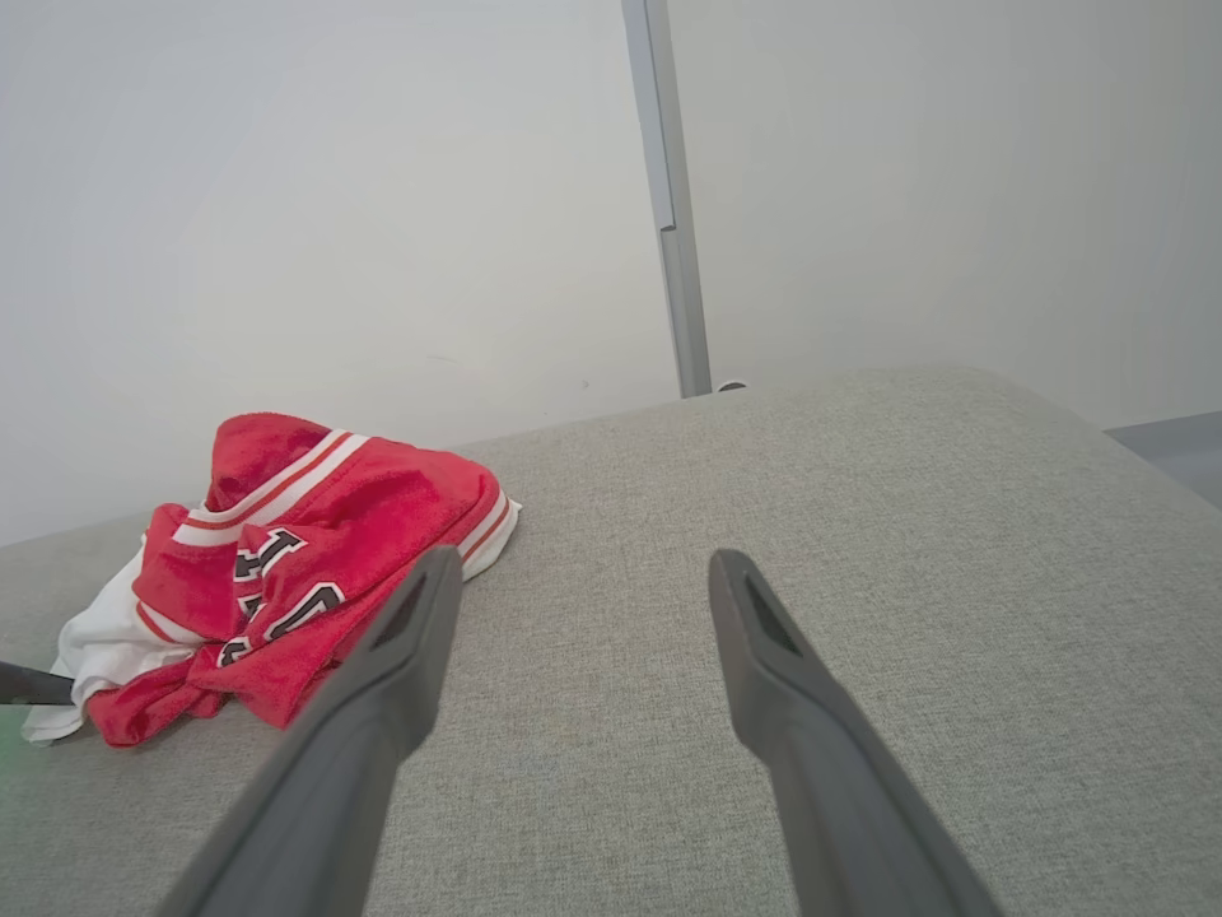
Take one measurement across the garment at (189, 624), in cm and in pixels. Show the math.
Actual size: about 22.3 cm
Endpoints: (38, 742), (416, 448)
Size in pixels = sqrt((416 - 38)^2 + (742 - 448)^2) = 479 px
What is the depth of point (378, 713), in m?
0.08
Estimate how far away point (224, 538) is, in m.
0.27
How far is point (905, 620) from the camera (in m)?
0.25
